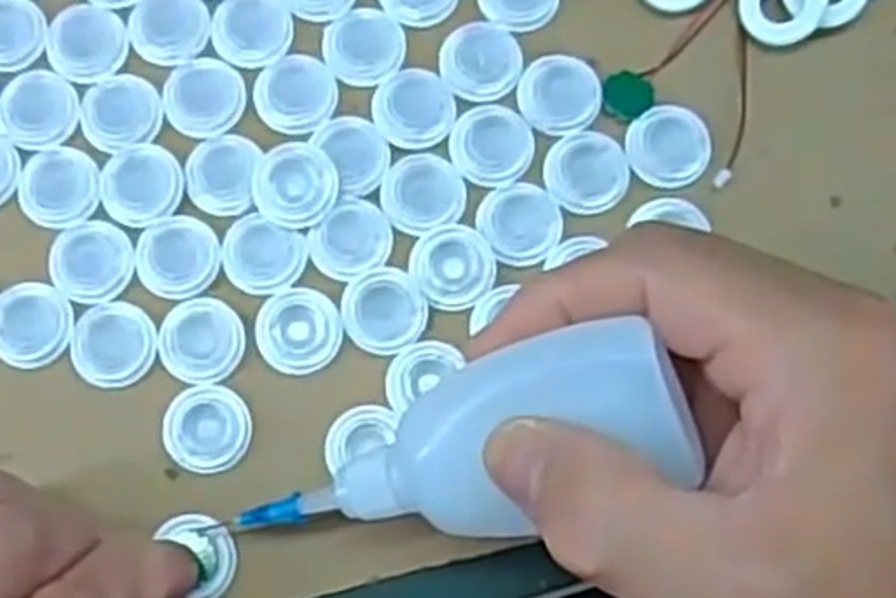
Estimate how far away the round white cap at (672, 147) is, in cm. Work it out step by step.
Endpoints: (624, 147), (712, 147)
Physical size ~ 2.4 cm
Size in the image = 712 - 624 = 88 px
Focal length ~ 1200 px
Distance from the camera = focal length * physical size / size in the image = 1200 * 2.4 / 88 = 32.7 cm
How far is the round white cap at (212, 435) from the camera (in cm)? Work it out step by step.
Endpoints: (161, 430), (252, 430)
Physical size ~ 2.4 cm
Size in the image = 252 - 161 = 91 px
Distance from the camera = focal length * physical size / size in the image = 1200 * 2.4 / 91 = 31.6 cm
